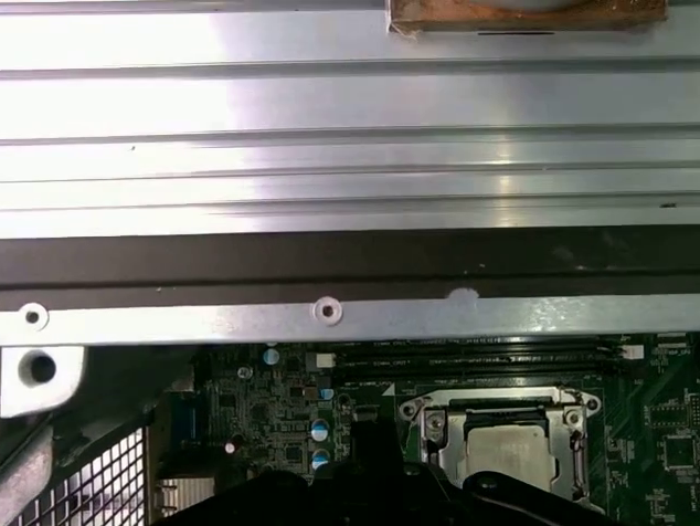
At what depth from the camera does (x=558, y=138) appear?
0.259 m

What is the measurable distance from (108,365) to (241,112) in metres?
0.186

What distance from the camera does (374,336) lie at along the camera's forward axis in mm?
74

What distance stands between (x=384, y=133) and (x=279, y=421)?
16.9 centimetres

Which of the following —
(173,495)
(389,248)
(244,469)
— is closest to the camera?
(389,248)

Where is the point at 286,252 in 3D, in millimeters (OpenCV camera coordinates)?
(-11, -2, 73)

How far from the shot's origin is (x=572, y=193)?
261mm

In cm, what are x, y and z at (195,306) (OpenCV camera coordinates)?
(-2.6, 0.7, 7.3)

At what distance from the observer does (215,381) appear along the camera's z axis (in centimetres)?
21.9

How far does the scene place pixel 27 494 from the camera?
87 mm

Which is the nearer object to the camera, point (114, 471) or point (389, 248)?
point (389, 248)

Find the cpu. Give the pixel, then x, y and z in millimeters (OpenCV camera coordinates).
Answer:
[507,449], at (77, 91, 211)

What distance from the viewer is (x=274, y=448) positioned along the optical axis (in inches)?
8.55

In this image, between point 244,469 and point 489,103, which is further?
point 489,103

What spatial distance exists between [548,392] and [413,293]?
0.594 feet

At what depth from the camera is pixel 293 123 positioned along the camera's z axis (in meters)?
0.253

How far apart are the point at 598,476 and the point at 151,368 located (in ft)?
0.721

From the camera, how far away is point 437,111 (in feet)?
0.838
